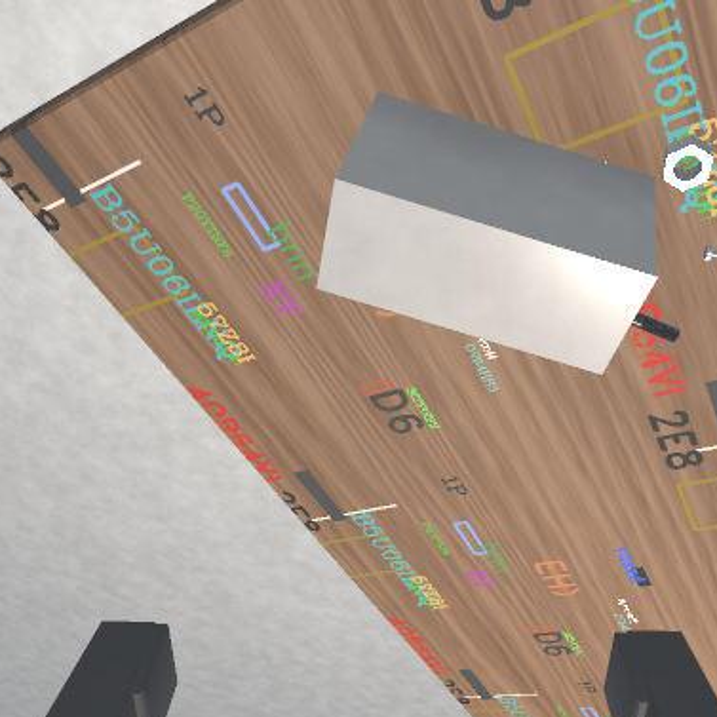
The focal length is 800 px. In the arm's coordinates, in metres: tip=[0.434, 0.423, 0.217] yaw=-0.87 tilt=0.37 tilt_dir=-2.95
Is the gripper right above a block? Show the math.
Block: at (491, 234)
Spot straight below the gripper: (537, 9)
Offset right in the picture ≈ -0.004 m
Offset up in the picture ≈ -0.057 m
Picture right, in the arm's axes = (cos(yaw), sin(yaw)) = (cos(-0.87), sin(-0.87)) = (0.645, -0.764)
Picture up, in the arm's axes = (-sin(yaw), cos(yaw)) = (0.764, 0.645)
Move = offset right · picture right + offset up · picture up = -0.004 · (0.645, -0.764) + (-0.057) · (0.764, 0.645) = (-0.046, -0.034) m
New position = tip + move = (0.434, 0.423) + (-0.046, -0.034) = (0.388, 0.389) m
Length of the move = √((-0.046)² + (-0.034)²) = 0.057 m
Lined up (within 0.02 m)? 0.057 ≥ 0.02, so no
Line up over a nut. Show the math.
Nut: at (687, 149)
Spot straight below the gripper: (537, 9)
Offset right in the picture ≈ 0.073 m
Offset up in the picture ≈ -0.047 m
Picture right, in the arm's axes = (cos(yaw), sin(yaw)) = (cos(-0.87), sin(-0.87)) = (0.645, -0.764)
Picture up, in the arm's axes = (-sin(yaw), cos(yaw)) = (0.764, 0.645)
Move = offset right · picture right + offset up · picture up = 0.073 · (0.645, -0.764) + (-0.047) · (0.764, 0.645) = (0.011, -0.086) m
New position = tip + move = (0.434, 0.423) + (0.011, -0.086) = (0.445, 0.337) m
Length of the move = √(0.011² + (-0.086)²) = 0.087 m
Lined up before the move (within 0.02 m)? 0.087 ≥ 0.02, so no
